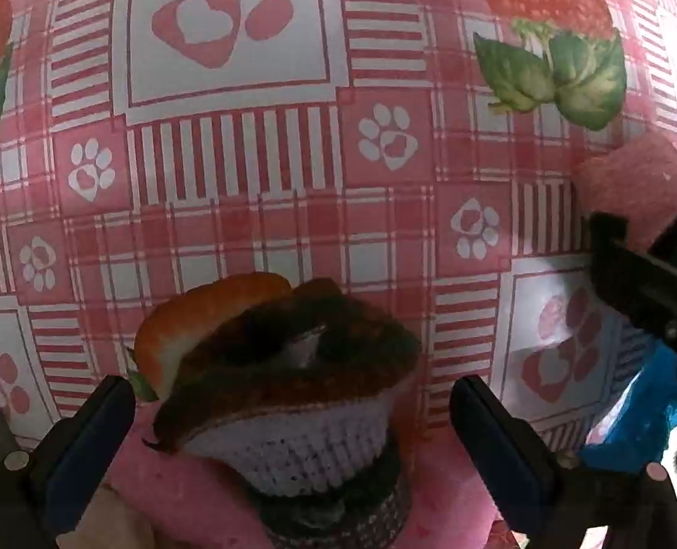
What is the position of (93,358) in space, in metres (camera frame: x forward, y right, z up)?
(0.110, -0.085, -0.030)

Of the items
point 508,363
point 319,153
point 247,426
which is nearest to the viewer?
point 247,426

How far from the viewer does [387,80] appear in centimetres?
10.2

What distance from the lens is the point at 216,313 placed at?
112 mm

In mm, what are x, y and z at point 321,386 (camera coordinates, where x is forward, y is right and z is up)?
(72, -3, -22)

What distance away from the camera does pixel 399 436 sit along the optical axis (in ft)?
0.42

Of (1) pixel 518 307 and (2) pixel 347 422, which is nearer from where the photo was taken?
(2) pixel 347 422

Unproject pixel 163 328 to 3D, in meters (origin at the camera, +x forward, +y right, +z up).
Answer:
(0.111, -0.056, -0.018)

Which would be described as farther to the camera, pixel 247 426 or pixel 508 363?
pixel 508 363

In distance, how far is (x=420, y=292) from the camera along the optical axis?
11.8 centimetres

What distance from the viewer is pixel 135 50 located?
89 mm

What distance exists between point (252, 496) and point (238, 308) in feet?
0.18

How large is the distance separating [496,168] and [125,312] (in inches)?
5.08

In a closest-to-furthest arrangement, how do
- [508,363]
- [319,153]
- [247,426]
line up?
[247,426] → [319,153] → [508,363]

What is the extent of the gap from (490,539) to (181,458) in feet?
0.51

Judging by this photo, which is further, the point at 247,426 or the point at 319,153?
the point at 319,153

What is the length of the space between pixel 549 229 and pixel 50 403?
20.1 cm

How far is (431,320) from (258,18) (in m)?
0.11

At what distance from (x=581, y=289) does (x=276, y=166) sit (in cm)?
12.1

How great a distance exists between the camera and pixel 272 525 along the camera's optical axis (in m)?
0.08

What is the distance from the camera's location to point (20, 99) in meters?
0.09

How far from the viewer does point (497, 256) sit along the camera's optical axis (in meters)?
0.12

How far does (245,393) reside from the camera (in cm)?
7.3
